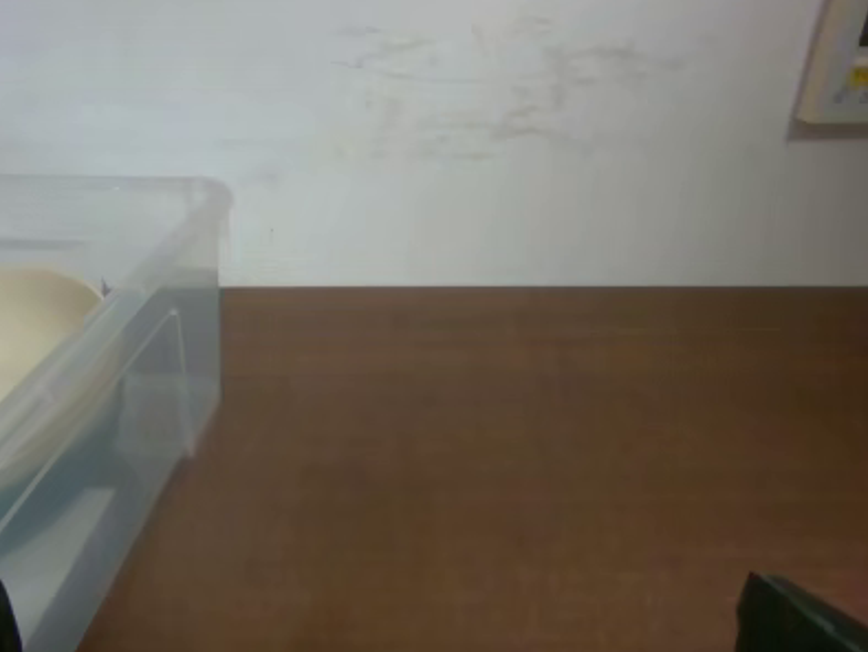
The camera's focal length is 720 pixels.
In gripper-forward terms, how far away is the container at (25, 514) from the tips in meters? Round it.
=> ~0.11 m.
What side-to-side motion aligns the claw with the container at (25, 514) in meters? Round it.
=> Left: 0.11 m.
